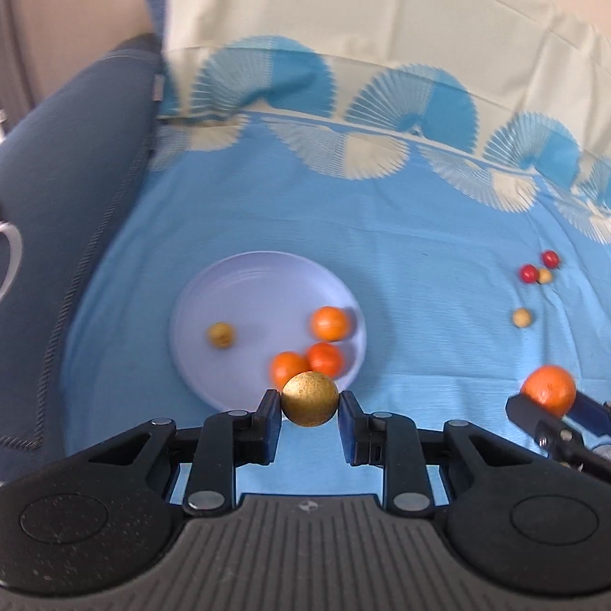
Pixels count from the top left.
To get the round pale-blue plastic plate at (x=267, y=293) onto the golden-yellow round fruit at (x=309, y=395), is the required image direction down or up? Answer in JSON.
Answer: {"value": "down"}
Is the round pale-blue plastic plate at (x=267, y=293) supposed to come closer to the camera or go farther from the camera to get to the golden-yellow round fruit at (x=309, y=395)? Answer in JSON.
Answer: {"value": "closer"}
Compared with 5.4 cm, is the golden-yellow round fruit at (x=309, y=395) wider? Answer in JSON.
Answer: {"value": false}
